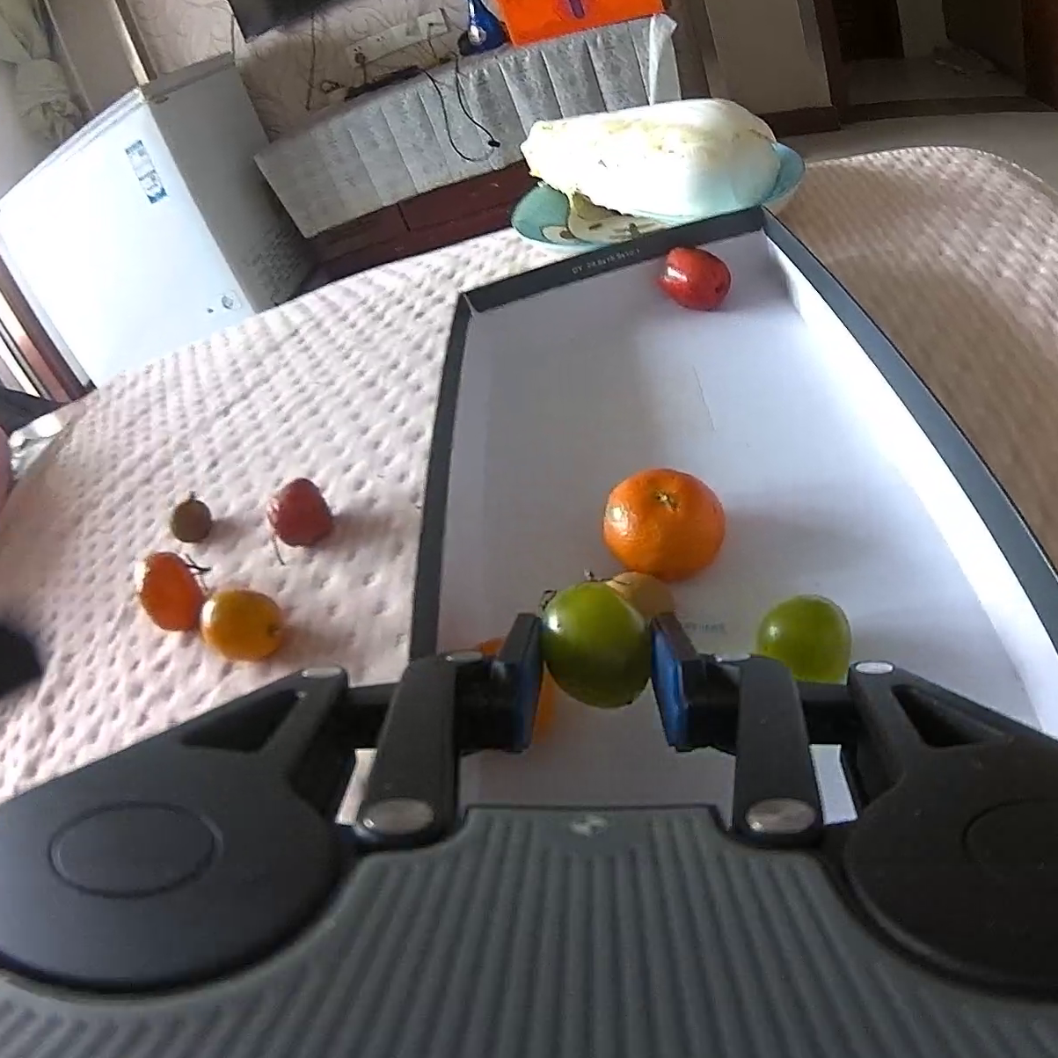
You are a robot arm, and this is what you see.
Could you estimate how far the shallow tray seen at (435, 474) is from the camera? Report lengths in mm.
~240 mm.
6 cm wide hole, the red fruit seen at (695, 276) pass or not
Yes.
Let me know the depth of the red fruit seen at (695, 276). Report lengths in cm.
~31.7 cm.
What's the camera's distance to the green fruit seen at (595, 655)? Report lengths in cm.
~13.5 cm.
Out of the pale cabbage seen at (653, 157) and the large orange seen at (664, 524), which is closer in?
The large orange.
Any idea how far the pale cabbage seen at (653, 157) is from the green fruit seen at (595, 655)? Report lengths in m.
~0.331 m.
